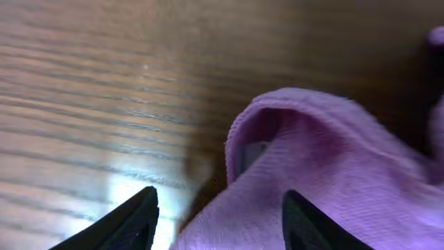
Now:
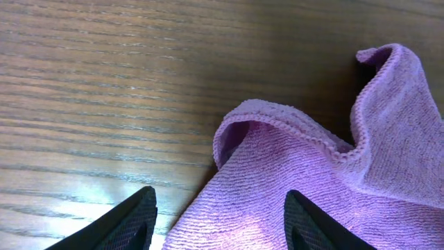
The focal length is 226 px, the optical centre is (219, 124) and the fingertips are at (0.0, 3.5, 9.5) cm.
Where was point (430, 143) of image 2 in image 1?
out of view
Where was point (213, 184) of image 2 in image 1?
[232, 189]
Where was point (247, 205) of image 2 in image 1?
[271, 217]
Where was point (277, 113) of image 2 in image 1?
[330, 107]
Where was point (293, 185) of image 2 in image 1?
[334, 200]
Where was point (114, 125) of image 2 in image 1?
[121, 110]
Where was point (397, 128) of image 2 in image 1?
out of view
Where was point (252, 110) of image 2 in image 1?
[294, 96]
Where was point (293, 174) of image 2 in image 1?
[337, 187]
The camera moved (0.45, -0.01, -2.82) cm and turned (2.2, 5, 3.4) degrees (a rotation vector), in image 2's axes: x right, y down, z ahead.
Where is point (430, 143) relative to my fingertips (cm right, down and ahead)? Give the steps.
Same point in image 1: out of view, so can't triangulate
Depth by eye ≈ 15.1 cm
Right of the camera ≈ 14.3 cm
Down from the camera ≈ 1.3 cm
From the fingertips = (right, down, depth) − fingertips = (14.3, 1.3, 15.1) − (0.0, 3.5, 9.5) = (14.3, -2.2, 5.6) cm
Is that point where the fingertips would close? no
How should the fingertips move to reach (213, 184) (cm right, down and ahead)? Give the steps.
Same point in image 1: (232, 189)
Lens distortion: small
Corrected for the turn = (232, 189) rotated by (-2.2, -5, -3.4) degrees = (216, 198)
Shift in y = 198 − 184 = 14 px
Pixels from centre = 198 − 124 = 74 px
Depth = (focal length × move down − pixels from centre × move ahead) ÷ shift = (226 × (-0.01) − 74 × (-2.82)) ÷ 14 = (-2.26 − (-208.68)) ÷ 14 = 206.42 ÷ 14 = 14.7 cm
Right of the camera = (x − centre x) × depth ÷ focal length = (213 − 219) × 14.7 ÷ 226 = -0.4 cm
Down from the camera = (y − centre y) × depth ÷ focal length = (184 − 124) × 14.7 ÷ 226 = 3.9 cm
From the fingertips = (right, down, depth) − fingertips = (-0.4, 3.9, 14.7) − (0.0, 3.5, 9.5) = (-0.4, 0.4, 5.2) cm
Is that point where the fingertips would close? no
